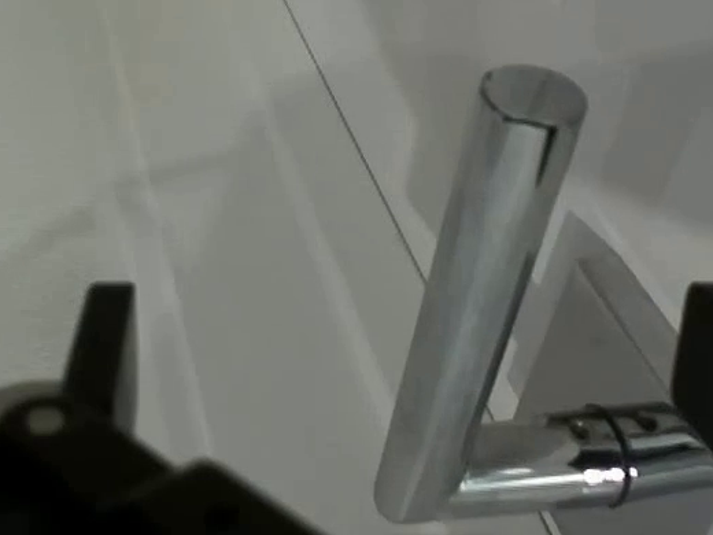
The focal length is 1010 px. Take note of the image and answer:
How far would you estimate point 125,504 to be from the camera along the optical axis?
0.093 m

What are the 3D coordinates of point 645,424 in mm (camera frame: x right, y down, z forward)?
(60, 33, 226)

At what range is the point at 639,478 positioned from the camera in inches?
8.80

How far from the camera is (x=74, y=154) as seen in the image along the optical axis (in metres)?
0.579

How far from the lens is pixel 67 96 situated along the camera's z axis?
0.615 m

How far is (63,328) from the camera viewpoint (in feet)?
1.608

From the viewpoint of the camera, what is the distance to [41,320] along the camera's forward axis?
0.490 meters

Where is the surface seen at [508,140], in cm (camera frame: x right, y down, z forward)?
(2.5, -2.1, 17.2)

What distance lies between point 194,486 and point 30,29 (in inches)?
24.73

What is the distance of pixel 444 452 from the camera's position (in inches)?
8.35

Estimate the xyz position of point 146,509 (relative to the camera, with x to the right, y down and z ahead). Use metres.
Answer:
(-0.019, 0.022, 0.092)

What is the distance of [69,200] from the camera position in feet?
1.808

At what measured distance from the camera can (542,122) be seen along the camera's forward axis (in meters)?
0.170
